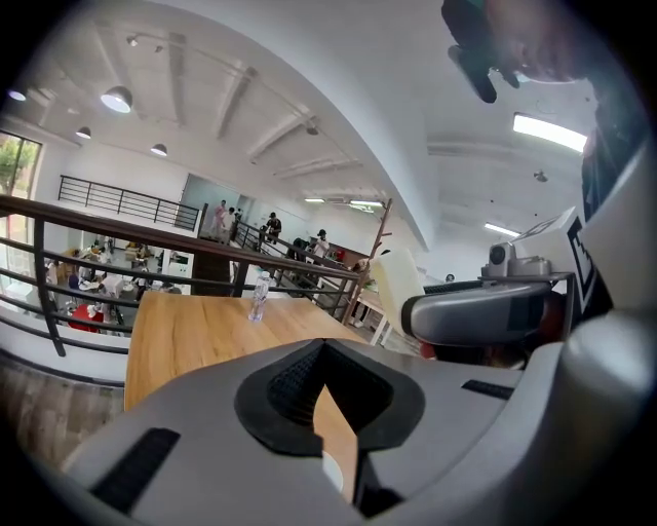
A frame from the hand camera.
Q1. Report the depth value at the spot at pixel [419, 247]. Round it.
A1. 13 ft

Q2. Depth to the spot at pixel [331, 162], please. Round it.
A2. 12 ft

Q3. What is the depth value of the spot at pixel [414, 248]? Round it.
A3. 14 ft

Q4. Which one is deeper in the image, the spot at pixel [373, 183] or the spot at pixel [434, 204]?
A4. The spot at pixel [373, 183]

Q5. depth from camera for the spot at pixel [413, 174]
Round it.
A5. 6 ft

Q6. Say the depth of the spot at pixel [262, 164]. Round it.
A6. 16 ft

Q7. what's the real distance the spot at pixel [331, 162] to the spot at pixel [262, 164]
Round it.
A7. 10 ft

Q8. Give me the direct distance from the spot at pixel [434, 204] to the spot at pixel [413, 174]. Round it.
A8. 5 ft

